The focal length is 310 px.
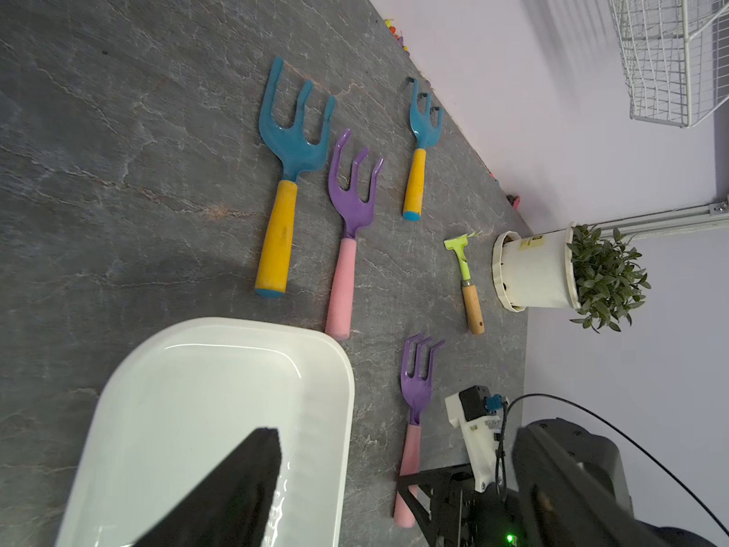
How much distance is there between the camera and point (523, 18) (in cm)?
41.1

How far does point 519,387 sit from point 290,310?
0.57 meters

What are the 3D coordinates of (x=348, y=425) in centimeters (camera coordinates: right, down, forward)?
(-1.2, 11.7, 25.7)

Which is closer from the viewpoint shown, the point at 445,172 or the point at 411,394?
the point at 411,394

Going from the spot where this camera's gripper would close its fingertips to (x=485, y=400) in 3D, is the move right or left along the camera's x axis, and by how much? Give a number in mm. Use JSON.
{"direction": "right", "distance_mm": 122}

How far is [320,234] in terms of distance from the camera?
0.34 meters

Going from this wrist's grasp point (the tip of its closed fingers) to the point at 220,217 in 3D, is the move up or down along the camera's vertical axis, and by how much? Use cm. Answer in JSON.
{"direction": "up", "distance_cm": 9.4}

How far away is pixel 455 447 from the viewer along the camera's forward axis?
467 mm

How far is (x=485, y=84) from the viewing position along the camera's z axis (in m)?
0.51

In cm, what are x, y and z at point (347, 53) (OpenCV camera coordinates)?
(-1.9, -25.9, 38.6)

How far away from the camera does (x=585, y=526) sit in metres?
0.06

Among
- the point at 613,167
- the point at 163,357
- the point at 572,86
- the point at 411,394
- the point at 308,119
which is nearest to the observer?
the point at 163,357

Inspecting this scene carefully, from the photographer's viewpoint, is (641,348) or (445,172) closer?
(445,172)

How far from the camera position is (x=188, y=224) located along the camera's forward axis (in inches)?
10.04

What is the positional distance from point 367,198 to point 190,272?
21.2cm

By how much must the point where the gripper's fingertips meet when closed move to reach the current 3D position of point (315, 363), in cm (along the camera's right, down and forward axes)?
(-5.1, 2.5, 18.4)

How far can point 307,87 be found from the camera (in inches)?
12.96

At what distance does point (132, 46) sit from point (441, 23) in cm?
40.4

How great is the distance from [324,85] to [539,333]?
0.69 m

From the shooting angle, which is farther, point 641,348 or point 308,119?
point 641,348

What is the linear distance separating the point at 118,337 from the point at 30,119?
134mm

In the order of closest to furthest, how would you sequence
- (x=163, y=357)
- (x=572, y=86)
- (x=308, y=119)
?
(x=163, y=357)
(x=308, y=119)
(x=572, y=86)

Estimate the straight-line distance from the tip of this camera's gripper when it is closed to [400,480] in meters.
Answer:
0.31

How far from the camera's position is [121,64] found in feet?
0.77

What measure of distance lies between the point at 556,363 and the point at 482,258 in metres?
0.32

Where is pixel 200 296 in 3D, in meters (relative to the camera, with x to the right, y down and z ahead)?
(-0.128, 0.017, 0.255)

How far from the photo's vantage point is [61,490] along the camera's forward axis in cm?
19.9
